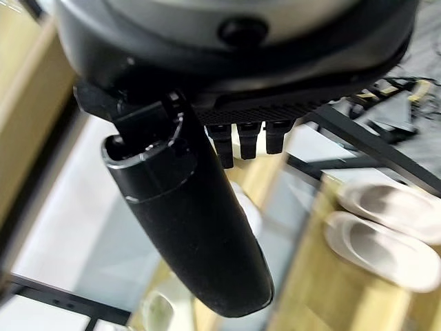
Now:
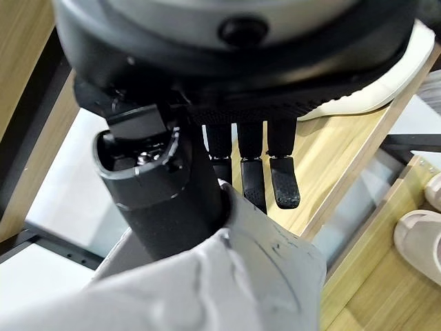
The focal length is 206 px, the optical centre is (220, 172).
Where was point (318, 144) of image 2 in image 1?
[251, 175]
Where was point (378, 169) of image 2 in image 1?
[304, 186]
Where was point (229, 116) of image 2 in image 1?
on the gripper
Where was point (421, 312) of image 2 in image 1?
[352, 289]
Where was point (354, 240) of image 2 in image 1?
[299, 244]
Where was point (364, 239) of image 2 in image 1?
[305, 242]
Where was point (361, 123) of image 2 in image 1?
[269, 161]
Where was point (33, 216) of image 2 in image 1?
[17, 268]
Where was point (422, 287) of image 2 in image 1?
[350, 271]
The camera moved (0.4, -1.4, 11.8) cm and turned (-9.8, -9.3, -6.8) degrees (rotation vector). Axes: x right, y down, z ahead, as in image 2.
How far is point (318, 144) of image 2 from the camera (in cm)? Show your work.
In image 1: (251, 175)
Lens distortion: small
With the camera's turn undone = (251, 175) rotated by (9.8, 9.3, 6.8) degrees = (288, 145)
Parallax in x = 288 - 318 = -30 px
Pixels from centre = 288 - 220 = 68 px
Depth = (focal length * move right - pixels from centre * move ahead) / parallax = (206 * 0.4 - 68 * 11.8) / (-30) = (82.4 - 802.4) / (-30) = -720 / (-30) = 24.0 cm
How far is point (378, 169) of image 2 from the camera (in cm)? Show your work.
In image 1: (304, 186)
Lens distortion: small
With the camera's turn undone = (304, 186) rotated by (9.8, 9.3, 6.8) degrees = (346, 163)
Parallax in x = 346 - 378 = -32 px
Pixels from centre = 346 - 220 = 126 px
Depth = (focal length * move right - pixels from centre * move ahead) / parallax = (206 * 0.4 - 126 * 11.8) / (-32) = (82.4 - 1486.8) / (-32) = -1404.4 / (-32) = 43.9 cm
